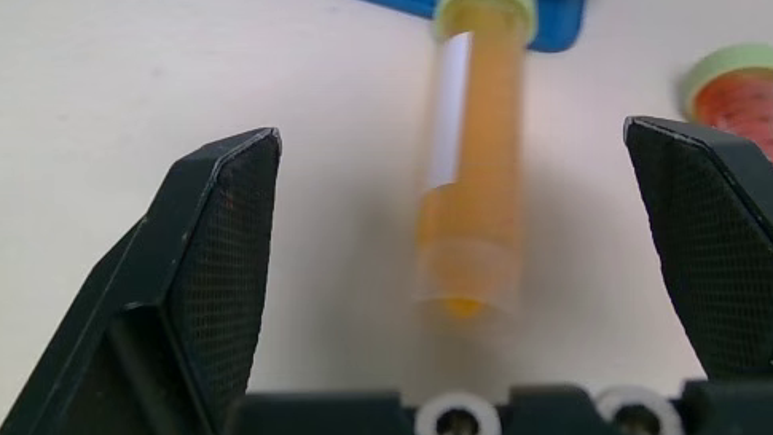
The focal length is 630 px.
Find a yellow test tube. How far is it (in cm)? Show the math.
Pixel: (469, 212)
Endpoints: (432, 140), (520, 145)
Size in pixels = √((520 − 432)² + (145 − 140)²) = 88 px
Physical size ≈ 2.3 cm
Distance = focal length × physical size ÷ size in pixels = 630 × 2.3 ÷ 88 = 16.5 cm
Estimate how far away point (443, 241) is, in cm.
15.4
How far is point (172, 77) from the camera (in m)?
0.195
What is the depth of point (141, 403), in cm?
6.3
